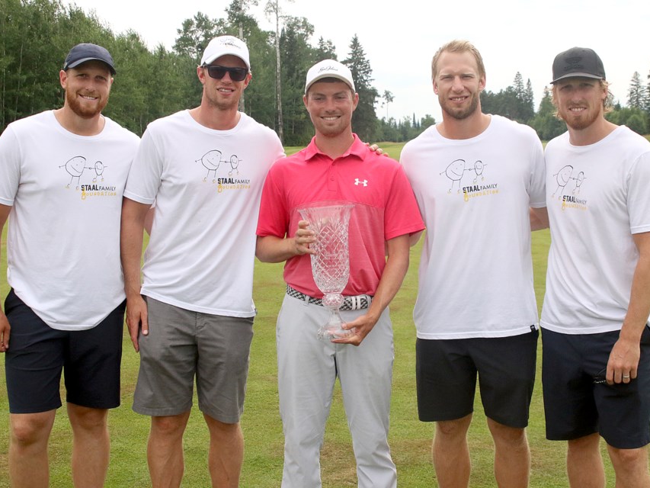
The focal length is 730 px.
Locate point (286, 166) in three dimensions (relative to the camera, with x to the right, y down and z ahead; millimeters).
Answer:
(-200, -398, 3738)

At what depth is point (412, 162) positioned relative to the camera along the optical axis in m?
3.97

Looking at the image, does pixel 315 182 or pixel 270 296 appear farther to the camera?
pixel 270 296

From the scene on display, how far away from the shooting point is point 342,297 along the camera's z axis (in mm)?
3537

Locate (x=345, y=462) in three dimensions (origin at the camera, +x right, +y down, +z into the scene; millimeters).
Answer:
(128, 1363, 4539)

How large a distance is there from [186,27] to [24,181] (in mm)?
72739

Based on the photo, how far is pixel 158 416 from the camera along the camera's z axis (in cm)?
402

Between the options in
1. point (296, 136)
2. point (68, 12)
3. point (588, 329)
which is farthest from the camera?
point (296, 136)

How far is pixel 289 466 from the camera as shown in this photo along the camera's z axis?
11.9 feet

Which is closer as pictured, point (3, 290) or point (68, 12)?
point (3, 290)

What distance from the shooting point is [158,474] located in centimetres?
394

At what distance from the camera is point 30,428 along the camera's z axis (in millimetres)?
3873

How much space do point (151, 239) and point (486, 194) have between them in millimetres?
1840

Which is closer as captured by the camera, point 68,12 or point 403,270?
point 403,270

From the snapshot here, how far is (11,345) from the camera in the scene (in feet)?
12.8

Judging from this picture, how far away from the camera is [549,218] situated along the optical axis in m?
3.94

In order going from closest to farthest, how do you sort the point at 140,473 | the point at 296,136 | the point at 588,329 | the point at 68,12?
the point at 588,329 → the point at 140,473 → the point at 68,12 → the point at 296,136

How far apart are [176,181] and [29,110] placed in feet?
172

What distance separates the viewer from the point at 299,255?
363 cm

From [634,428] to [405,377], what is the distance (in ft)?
8.66

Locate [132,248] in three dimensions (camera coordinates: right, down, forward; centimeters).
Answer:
(-107, 3, 403)

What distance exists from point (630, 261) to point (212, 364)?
226 cm

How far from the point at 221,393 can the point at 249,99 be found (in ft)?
197
